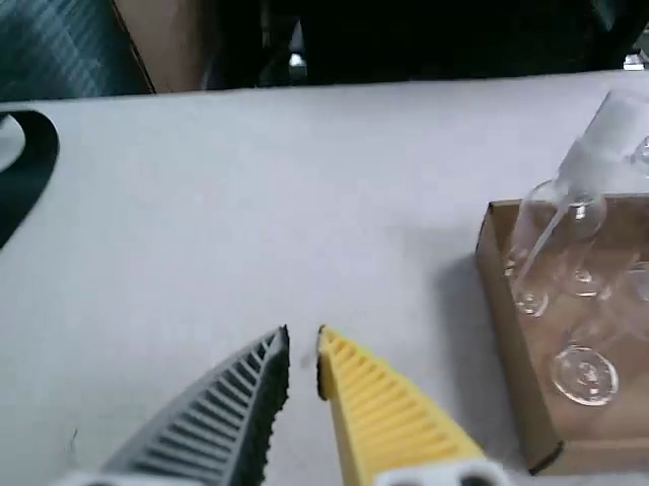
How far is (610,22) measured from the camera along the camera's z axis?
612 millimetres

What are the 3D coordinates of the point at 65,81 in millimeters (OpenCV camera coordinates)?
(-513, -324, 913)

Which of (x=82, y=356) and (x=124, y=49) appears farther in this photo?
(x=124, y=49)

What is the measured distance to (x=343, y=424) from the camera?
0.314 feet

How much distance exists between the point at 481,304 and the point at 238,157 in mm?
248

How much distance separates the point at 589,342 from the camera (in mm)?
294

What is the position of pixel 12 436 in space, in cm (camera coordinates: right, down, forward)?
(-19.4, 12.0, 28.4)

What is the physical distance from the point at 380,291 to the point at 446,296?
46mm

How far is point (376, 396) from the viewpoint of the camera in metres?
0.100

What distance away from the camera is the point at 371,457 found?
84 mm

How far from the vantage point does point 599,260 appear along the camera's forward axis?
12.70 inches

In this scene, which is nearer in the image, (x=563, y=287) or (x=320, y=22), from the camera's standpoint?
(x=563, y=287)

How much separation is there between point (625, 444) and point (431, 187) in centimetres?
23.1

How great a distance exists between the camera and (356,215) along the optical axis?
1.223 ft

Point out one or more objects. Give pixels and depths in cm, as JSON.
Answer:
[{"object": "box", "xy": [506, 295], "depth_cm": 27.6}]

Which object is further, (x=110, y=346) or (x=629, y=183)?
(x=110, y=346)

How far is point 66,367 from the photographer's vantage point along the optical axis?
1.019 ft

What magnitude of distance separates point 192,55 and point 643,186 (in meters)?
1.188
